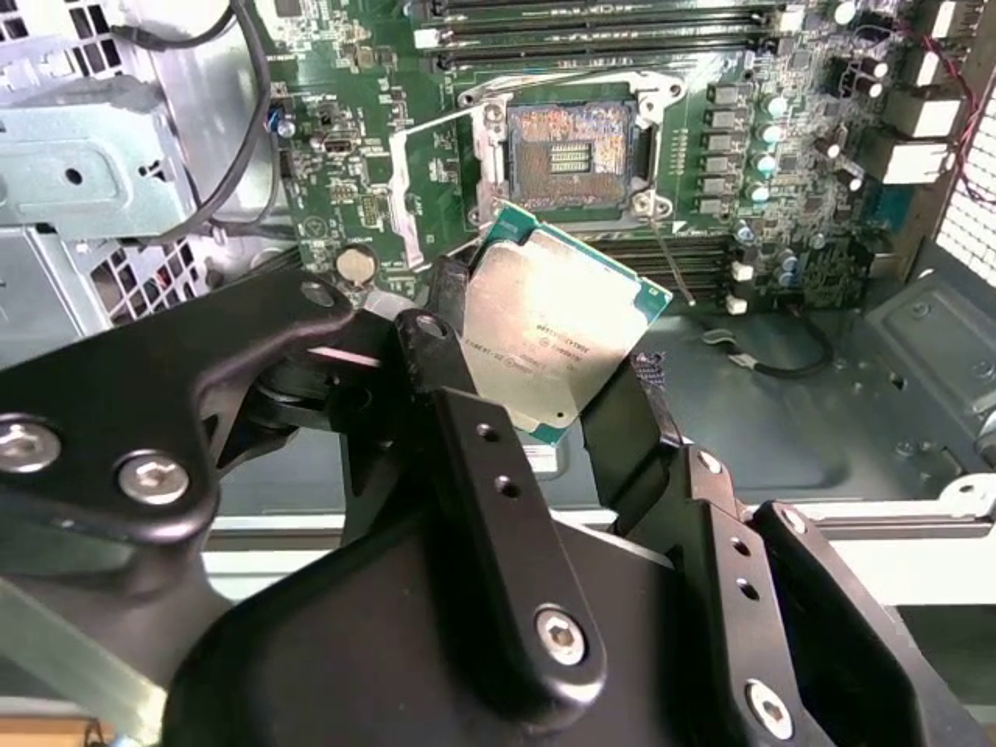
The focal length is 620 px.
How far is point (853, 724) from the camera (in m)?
0.087
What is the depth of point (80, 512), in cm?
5.6
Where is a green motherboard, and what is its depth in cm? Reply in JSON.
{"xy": [701, 128], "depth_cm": 28.6}
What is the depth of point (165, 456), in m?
0.065
